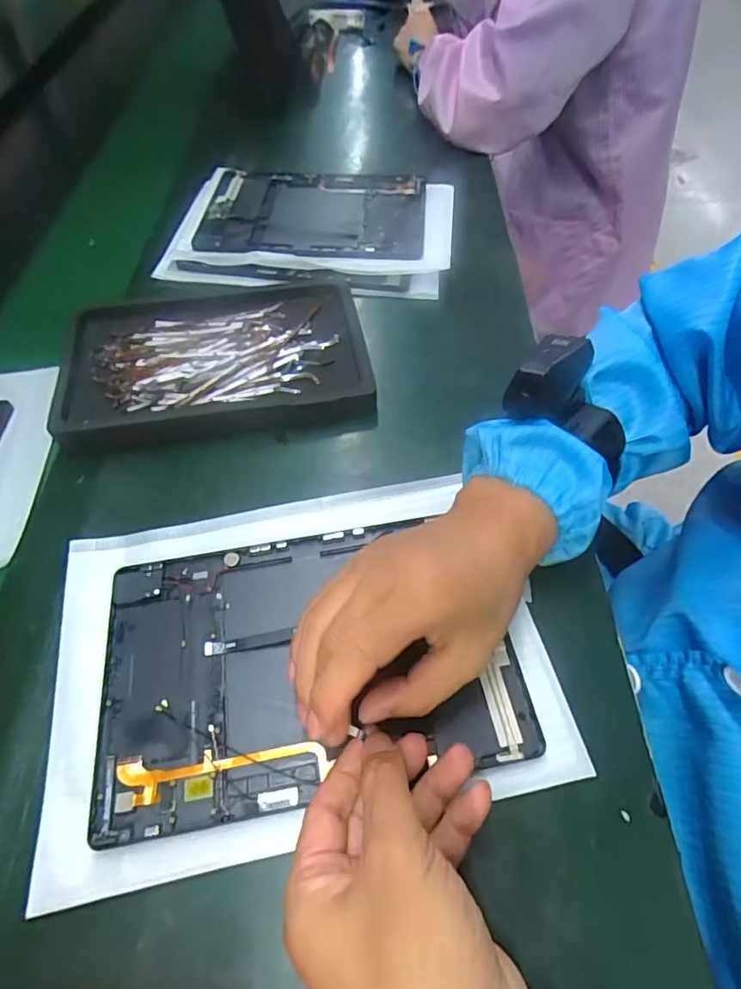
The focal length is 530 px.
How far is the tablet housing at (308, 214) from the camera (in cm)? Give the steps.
Opposite edges: (205, 212), (423, 221)
Real size ≈ 23.6 cm
Size in the image = sqrt((423 - 205)^2 + (221 - 212)^2) = 218 px
Distance = focal length * real size / size in the image = 530 * 23.6 / 218 = 57.4 cm
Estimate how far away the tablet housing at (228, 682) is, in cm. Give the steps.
Opposite edges: (89, 820), (541, 727)
Real size ≈ 27.3 cm
Size in the image = sqrt((541 - 89)^2 + (820 - 727)^2) = 461 px
Distance = focal length * real size / size in the image = 530 * 27.3 / 461 = 31.4 cm
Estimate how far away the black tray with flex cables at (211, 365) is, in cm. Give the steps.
Opposite edges: (57, 384), (367, 345)
Real size ≈ 26.4 cm
Size in the image = sqrt((367 - 57)^2 + (384 - 345)^2) = 312 px
Distance = focal length * real size / size in the image = 530 * 26.4 / 312 = 44.8 cm
